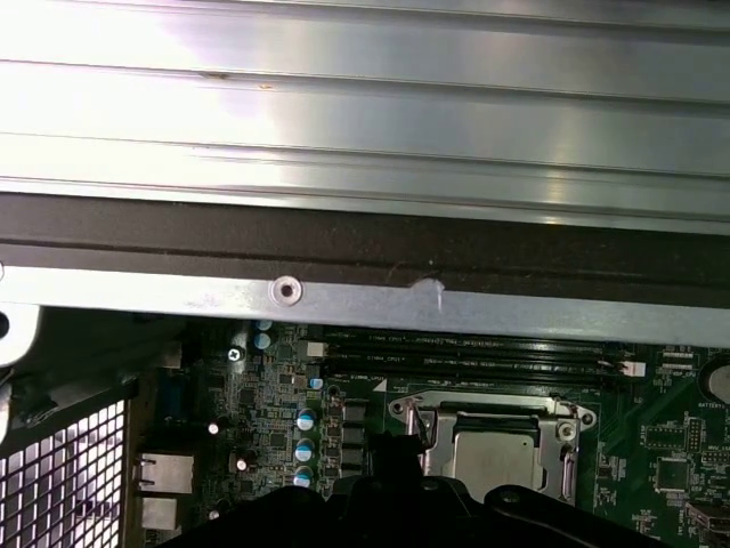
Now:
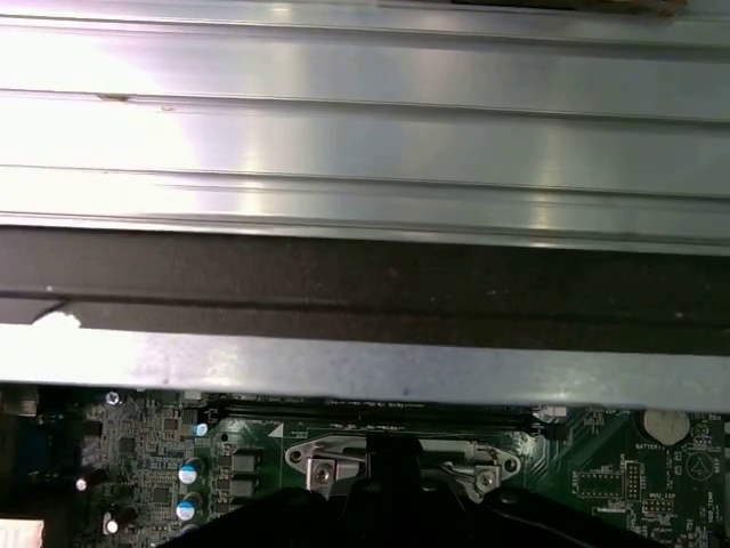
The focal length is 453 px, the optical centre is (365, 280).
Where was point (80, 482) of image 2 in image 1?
[212, 426]
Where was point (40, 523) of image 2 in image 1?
[190, 458]
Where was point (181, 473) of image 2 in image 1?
[300, 420]
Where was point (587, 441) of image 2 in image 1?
[656, 399]
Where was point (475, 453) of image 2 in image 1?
[556, 408]
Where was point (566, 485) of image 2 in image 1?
[635, 438]
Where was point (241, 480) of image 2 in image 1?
[351, 427]
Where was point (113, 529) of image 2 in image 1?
[242, 466]
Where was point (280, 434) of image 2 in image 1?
[383, 389]
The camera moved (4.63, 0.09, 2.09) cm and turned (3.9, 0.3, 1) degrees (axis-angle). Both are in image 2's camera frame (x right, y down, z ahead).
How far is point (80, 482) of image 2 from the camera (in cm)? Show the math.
In image 1: (212, 426)
Lens distortion: small
With the camera's turn undone = (212, 426) rotated by (-3.9, -0.3, -1) degrees = (208, 464)
Shift in x = 208 - 80 = 128 px
Pixels from centre = 208 - 365 = -157 px
Depth = (focal length * move right - pixels from centre * move ahead) / shift = (453 * 4.63 - (-157) * 2.09) / 128 = (2097.39 - (-328.13)) / 128 = 2425.52 / 128 = 18.9 cm
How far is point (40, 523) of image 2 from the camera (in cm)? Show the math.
In image 1: (190, 458)
Lens distortion: small
With the camera's turn undone = (190, 458) rotated by (-3.9, -0.3, -1) degrees = (185, 498)
Shift in x = 185 - 40 = 145 px
Pixels from centre = 185 - 365 = -180 px
Depth = (focal length * move right - pixels from centre * move ahead) / shift = (453 * 4.63 - (-180) * 2.09) / 145 = (2097.39 - (-376.2)) / 145 = 2473.59 / 145 = 17.1 cm
